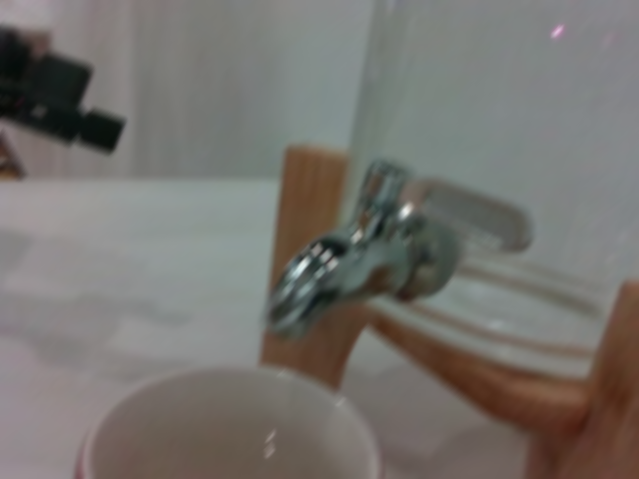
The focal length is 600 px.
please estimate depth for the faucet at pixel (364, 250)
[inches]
7.7
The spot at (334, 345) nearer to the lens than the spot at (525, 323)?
no
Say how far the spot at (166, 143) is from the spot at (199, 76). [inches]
5.9
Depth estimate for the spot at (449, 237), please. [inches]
8.0
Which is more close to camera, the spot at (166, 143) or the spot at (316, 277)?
spot at (316, 277)
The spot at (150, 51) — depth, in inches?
38.5
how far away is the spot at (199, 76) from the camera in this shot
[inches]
34.9
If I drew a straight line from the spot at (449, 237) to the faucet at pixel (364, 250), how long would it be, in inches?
1.2
